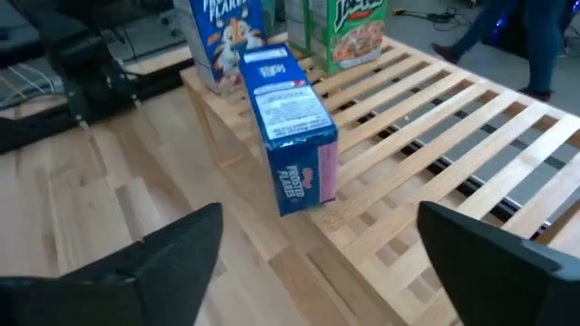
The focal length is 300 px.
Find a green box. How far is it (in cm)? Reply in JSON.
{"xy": [347, 21], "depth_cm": 30.3}
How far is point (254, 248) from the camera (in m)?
0.382
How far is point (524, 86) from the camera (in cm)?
192.7
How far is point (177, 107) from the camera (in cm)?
61.1
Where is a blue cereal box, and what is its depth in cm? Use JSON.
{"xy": [296, 127], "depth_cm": 16.6}
